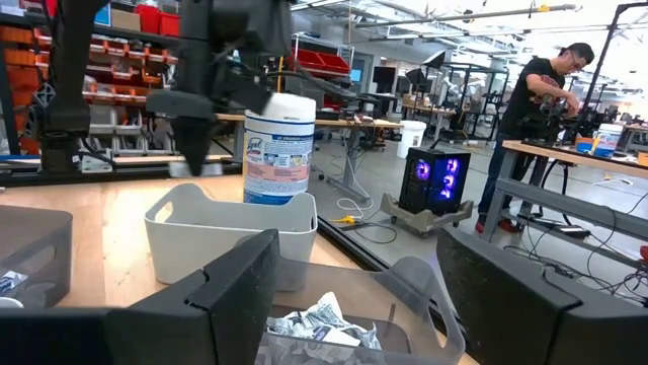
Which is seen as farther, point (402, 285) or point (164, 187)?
point (164, 187)

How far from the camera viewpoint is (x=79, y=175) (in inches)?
25.15

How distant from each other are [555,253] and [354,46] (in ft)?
13.504

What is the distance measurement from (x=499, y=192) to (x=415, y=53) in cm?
409.1

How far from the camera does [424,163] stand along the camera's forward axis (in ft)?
8.868

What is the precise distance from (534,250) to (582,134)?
1016 mm

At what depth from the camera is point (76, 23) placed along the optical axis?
1.632ft

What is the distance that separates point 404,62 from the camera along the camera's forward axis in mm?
5527

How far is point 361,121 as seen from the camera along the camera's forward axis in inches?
132.71

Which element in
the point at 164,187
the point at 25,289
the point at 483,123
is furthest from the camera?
the point at 483,123

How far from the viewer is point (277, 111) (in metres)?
0.481

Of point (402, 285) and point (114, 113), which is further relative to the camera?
point (114, 113)

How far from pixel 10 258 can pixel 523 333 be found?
384mm

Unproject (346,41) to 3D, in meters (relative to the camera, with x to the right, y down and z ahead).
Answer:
(0.350, -2.296, 5.274)

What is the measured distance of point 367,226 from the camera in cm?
284.7

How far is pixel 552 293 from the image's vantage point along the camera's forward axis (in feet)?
0.206

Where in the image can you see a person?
[536, 96]

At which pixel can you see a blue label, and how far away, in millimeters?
(278, 147), 495 millimeters

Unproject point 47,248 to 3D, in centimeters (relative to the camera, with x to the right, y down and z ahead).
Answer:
(-27.3, 6.4, 31.9)
